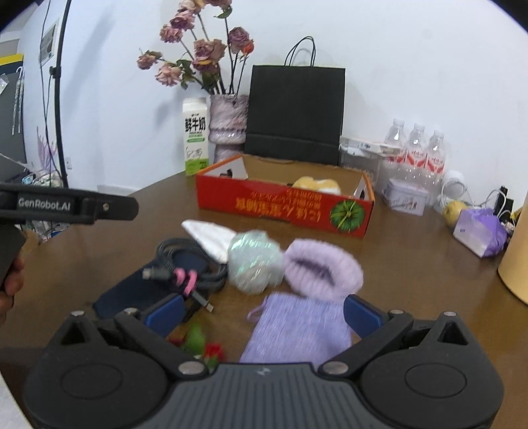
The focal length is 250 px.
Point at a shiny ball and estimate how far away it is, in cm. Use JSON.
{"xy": [256, 264], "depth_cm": 24.9}
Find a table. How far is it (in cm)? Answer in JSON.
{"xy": [412, 264], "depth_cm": 34.1}
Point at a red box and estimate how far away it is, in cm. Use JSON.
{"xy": [284, 206], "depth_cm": 41.9}
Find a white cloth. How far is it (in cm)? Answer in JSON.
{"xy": [211, 236], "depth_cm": 32.8}
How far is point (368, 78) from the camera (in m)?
0.53
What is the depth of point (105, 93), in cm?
84.6
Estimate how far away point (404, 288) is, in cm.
29.0
